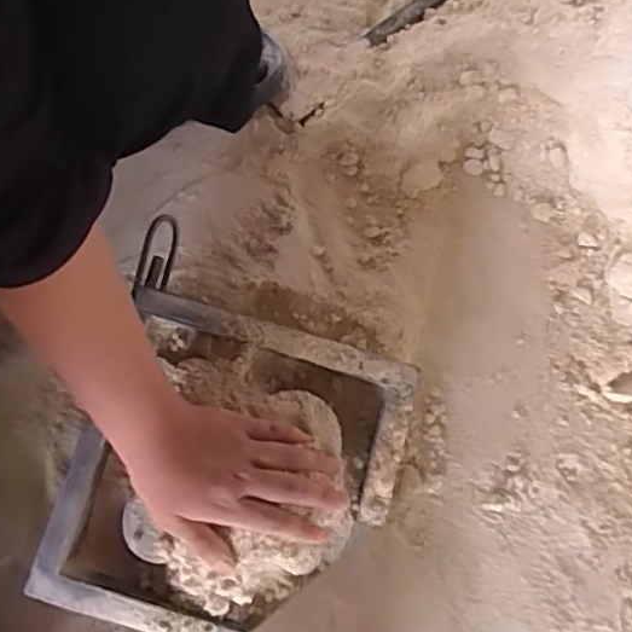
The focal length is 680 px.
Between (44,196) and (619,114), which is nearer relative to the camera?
(44,196)

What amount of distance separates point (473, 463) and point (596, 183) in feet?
1.00

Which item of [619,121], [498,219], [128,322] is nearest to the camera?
[128,322]

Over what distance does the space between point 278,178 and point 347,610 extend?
0.41m

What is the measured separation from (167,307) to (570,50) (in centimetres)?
46.0

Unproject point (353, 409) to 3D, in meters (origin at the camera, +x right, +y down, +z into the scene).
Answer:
(0.031, 0.074, 0.583)

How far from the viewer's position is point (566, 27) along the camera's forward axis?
643mm

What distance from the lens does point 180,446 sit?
47.9 centimetres

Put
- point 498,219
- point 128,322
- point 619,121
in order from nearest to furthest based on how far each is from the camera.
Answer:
1. point 128,322
2. point 619,121
3. point 498,219

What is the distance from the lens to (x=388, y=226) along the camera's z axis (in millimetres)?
699

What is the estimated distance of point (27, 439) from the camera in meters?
0.65

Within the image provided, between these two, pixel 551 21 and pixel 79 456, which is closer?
pixel 79 456

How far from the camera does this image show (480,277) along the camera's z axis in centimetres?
71.0

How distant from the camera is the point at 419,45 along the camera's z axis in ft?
2.27

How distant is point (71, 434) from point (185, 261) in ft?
0.63

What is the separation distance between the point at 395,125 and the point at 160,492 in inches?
16.73

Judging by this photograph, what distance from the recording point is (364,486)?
545 millimetres

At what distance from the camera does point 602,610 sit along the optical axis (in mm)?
668

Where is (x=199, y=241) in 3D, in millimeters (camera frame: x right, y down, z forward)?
(-117, -77, 683)

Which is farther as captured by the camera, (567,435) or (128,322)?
(567,435)

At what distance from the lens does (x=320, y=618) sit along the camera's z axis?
0.46 meters

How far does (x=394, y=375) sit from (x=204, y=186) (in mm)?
288

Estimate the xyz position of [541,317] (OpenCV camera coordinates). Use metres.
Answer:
(0.229, -0.002, 0.707)
